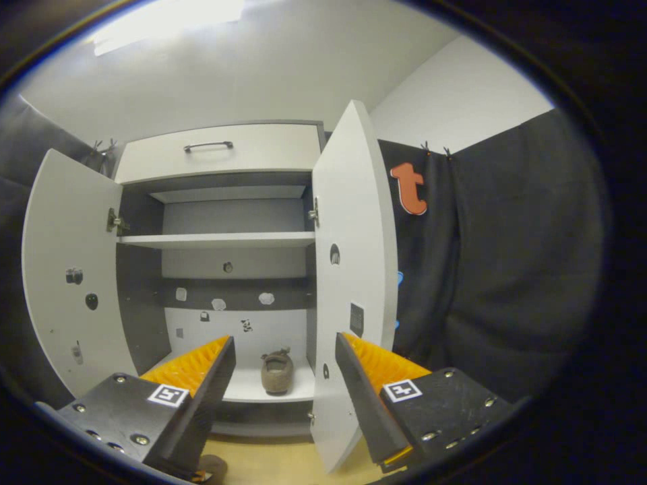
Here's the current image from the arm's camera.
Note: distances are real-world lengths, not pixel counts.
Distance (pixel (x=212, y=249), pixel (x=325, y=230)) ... 0.457 m
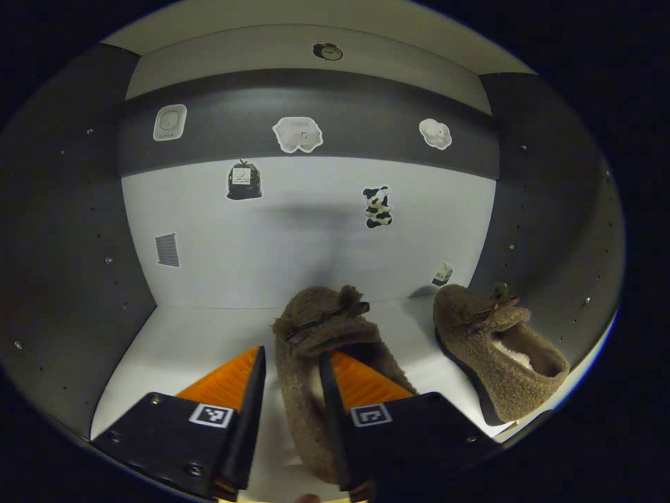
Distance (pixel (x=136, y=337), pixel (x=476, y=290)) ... 0.507 m
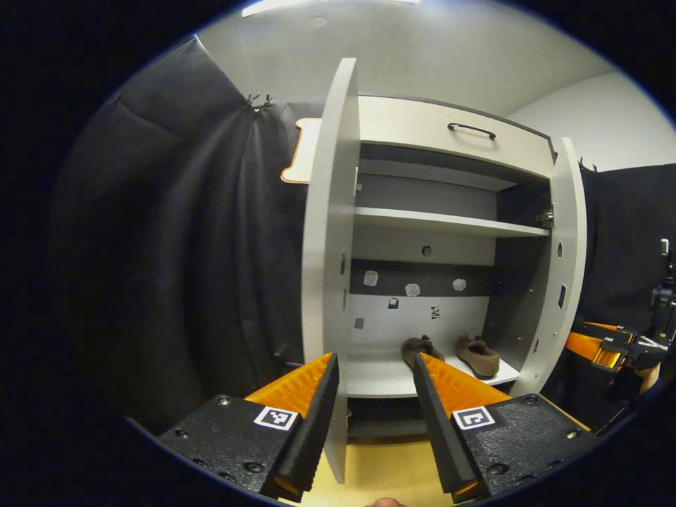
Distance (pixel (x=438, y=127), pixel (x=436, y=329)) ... 0.677 m
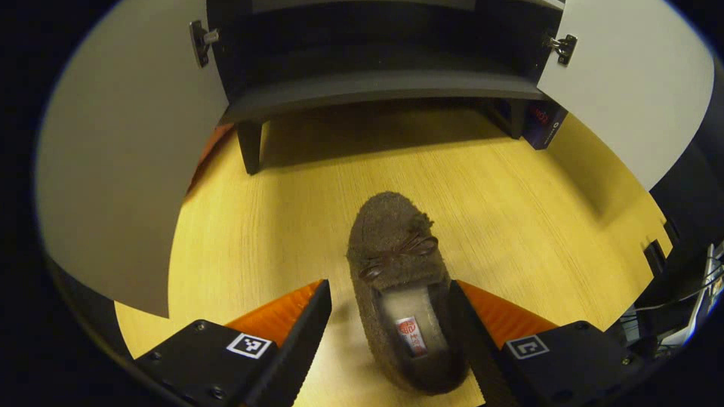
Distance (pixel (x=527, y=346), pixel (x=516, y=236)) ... 0.258 m
